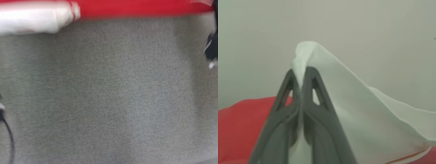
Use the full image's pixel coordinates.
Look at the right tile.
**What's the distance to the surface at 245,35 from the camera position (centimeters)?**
roughly 39.3 centimeters

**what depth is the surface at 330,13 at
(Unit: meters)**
roughly 0.458 meters

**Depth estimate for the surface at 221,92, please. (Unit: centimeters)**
roughly 42.2 centimeters

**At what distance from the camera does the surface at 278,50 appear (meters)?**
roughly 0.440 meters

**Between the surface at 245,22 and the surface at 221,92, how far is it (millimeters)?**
roughly 140 millimeters

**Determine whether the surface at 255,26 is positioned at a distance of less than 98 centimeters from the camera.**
yep

